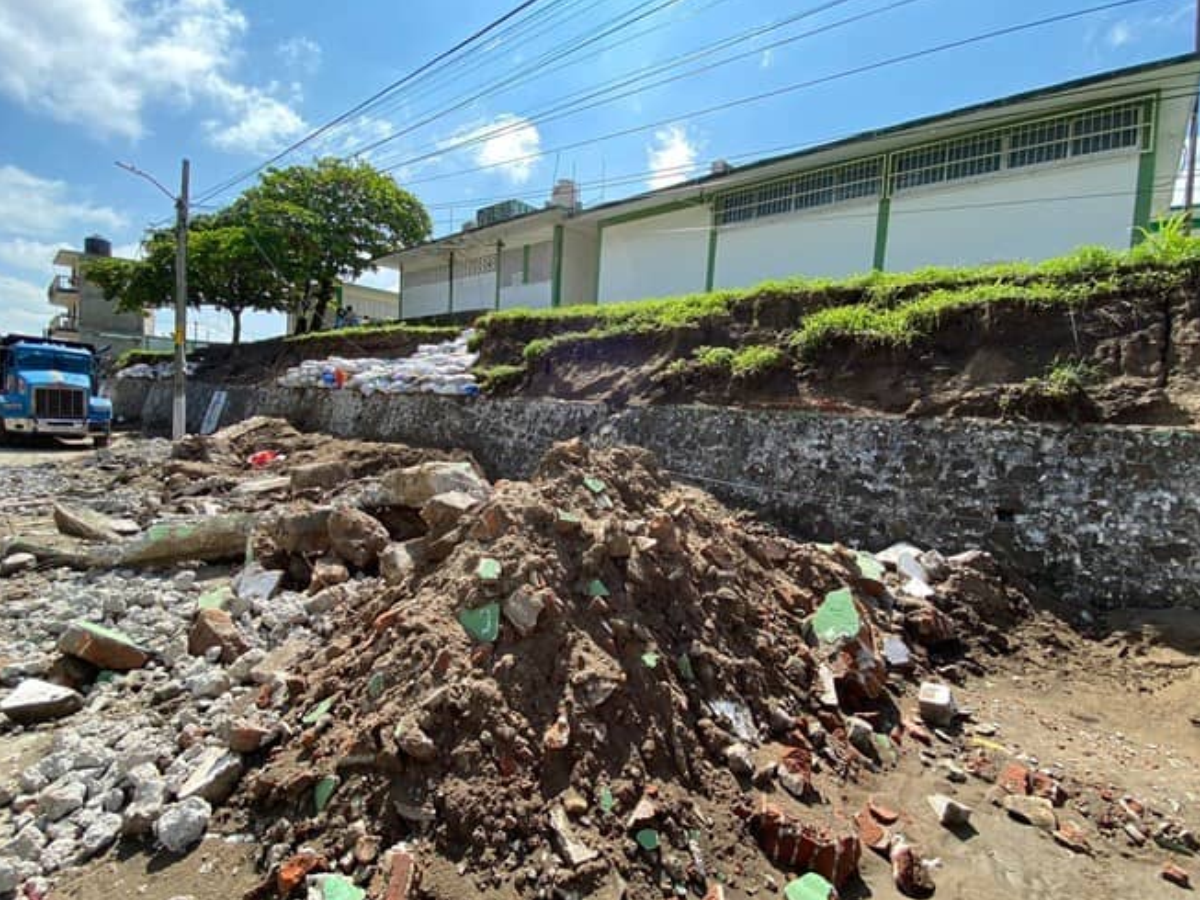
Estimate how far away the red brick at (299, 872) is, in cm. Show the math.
Edge pixels: (277, 890), (320, 855)
Physical size ≈ 20.4 cm
Size in pixels = √((320 − 277)² + (890 − 855)²) = 55 px
Focal length ≈ 640 px
Depth = focal length × physical size ÷ size in pixels = 640 × 20.4 ÷ 55 = 237.4 cm
